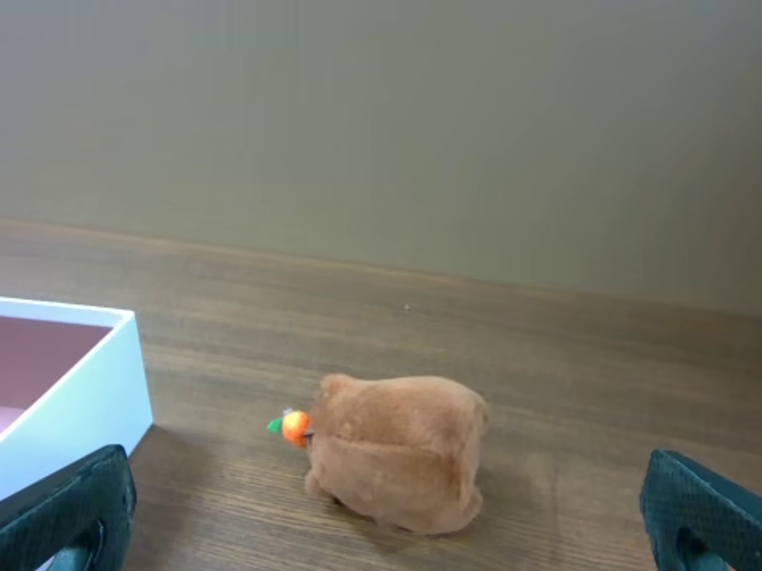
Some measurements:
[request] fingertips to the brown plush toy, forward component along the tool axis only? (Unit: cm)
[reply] 13.6cm forward.
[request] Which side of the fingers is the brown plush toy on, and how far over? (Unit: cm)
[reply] 0.3cm to the right, more or less.
